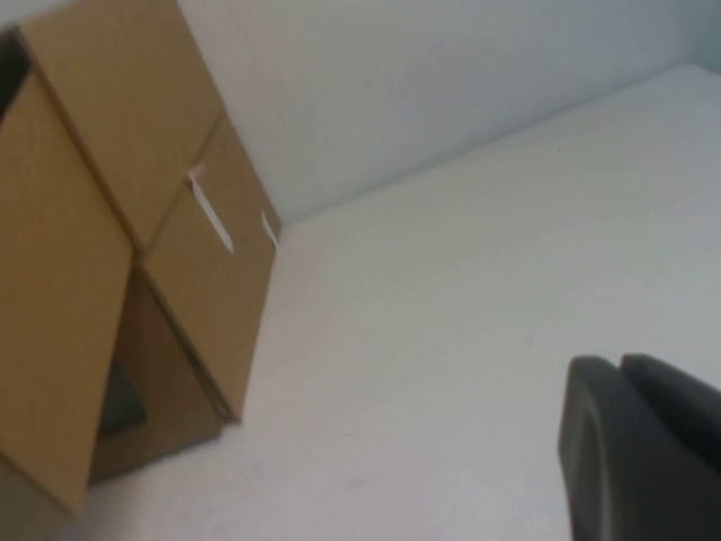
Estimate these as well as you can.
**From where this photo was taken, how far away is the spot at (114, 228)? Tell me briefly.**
I'd say 43.2 centimetres.

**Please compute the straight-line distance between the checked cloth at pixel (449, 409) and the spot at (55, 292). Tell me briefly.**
I can't find the checked cloth in this picture.

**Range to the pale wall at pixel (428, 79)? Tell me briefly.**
It's 75.4 centimetres away.

